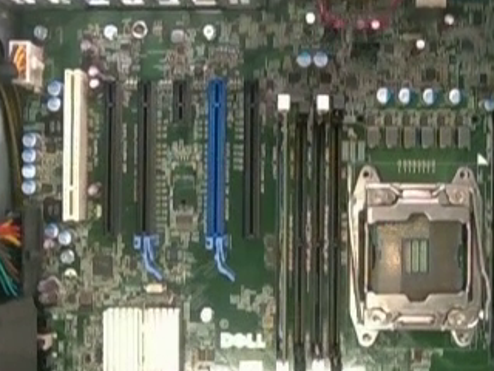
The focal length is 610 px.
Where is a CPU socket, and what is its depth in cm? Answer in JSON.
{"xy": [416, 254], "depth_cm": 35.1}
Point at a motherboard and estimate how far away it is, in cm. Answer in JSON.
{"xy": [311, 192], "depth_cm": 35.4}
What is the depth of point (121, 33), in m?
0.360
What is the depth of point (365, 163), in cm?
35.4
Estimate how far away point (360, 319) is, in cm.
35.2
